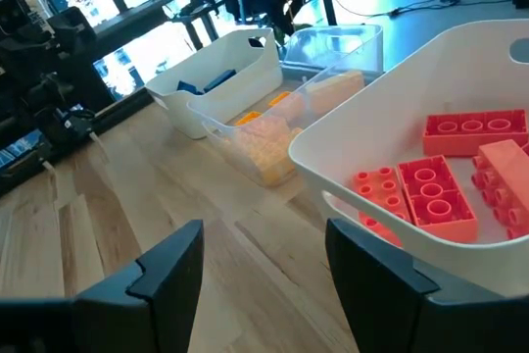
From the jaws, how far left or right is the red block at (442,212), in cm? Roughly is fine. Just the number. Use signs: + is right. 12
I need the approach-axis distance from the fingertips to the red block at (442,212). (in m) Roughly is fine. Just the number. 0.09
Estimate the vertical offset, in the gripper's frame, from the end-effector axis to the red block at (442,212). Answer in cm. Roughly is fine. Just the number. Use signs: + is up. -4
